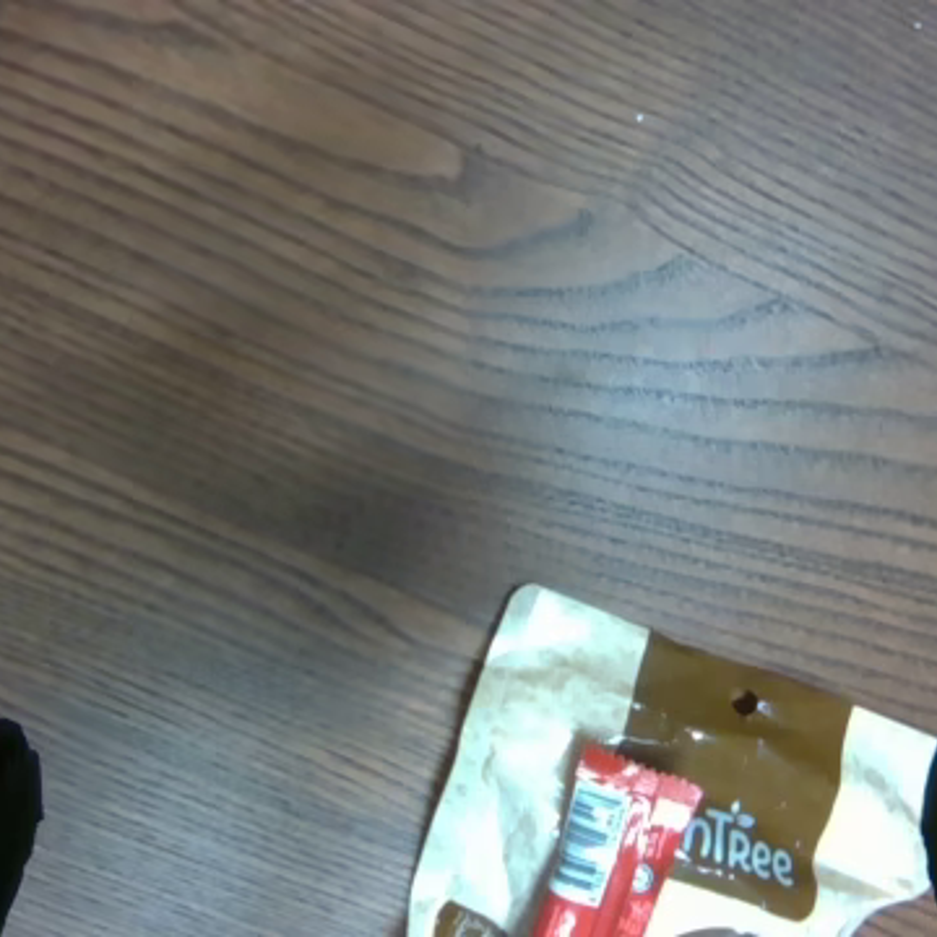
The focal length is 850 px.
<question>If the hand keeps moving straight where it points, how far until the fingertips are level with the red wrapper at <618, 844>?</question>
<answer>Around 9.0 cm forward.</answer>
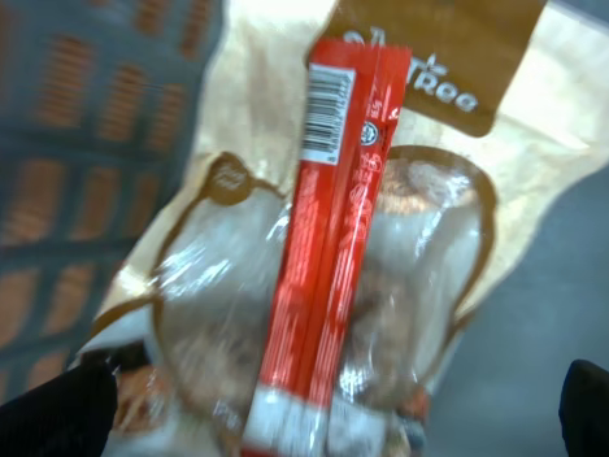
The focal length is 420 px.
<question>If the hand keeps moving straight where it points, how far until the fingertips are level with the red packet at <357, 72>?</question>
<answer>Around 7.9 cm forward.</answer>
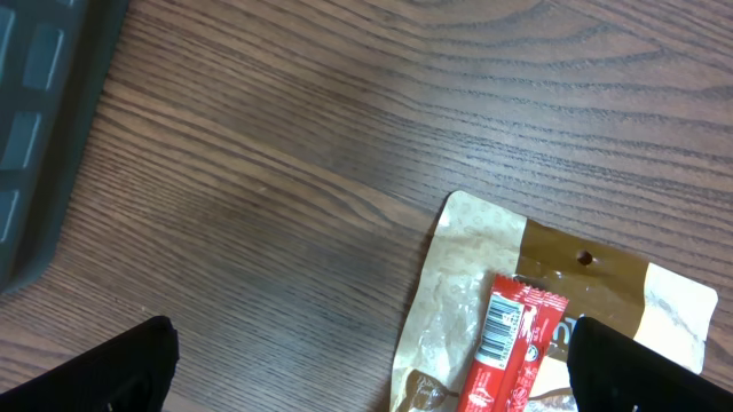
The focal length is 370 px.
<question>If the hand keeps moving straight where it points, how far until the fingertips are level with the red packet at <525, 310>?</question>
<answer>Around 6.2 cm forward.</answer>
